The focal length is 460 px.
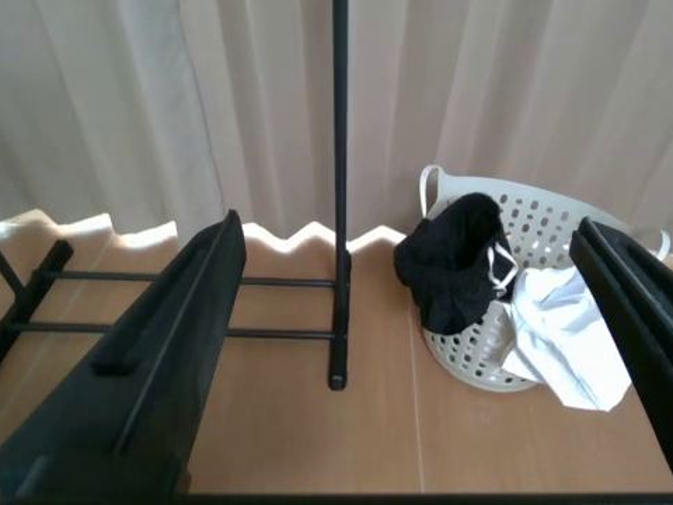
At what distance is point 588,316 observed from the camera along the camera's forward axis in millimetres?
694

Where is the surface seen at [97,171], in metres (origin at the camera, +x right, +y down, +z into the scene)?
(-0.577, -0.197, 1.166)

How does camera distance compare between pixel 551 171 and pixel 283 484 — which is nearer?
pixel 283 484

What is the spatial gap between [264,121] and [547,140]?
67.5 centimetres

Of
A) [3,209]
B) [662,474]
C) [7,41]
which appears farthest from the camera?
[3,209]

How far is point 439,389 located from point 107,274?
881 millimetres

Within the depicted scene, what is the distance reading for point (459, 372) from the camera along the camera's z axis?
0.975 m

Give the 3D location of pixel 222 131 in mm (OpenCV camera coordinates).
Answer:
(-269, -291, 1123)

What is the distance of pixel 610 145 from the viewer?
3.485 ft

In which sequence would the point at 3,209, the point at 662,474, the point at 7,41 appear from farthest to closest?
the point at 3,209
the point at 7,41
the point at 662,474

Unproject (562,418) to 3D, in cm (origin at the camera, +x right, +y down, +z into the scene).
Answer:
(49.1, 35.9, 94.6)

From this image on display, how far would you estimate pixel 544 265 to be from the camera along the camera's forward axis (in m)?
1.078

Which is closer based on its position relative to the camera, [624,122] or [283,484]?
[283,484]

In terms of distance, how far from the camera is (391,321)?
1138 mm

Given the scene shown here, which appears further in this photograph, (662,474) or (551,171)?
(551,171)

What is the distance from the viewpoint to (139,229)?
4.336 feet

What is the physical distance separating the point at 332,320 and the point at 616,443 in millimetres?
676

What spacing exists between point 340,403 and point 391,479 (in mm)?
187

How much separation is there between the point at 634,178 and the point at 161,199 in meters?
1.249

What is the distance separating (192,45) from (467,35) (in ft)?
1.856

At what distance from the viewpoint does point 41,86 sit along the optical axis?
107.7 centimetres

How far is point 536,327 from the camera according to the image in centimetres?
69.7

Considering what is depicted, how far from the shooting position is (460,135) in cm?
107.1
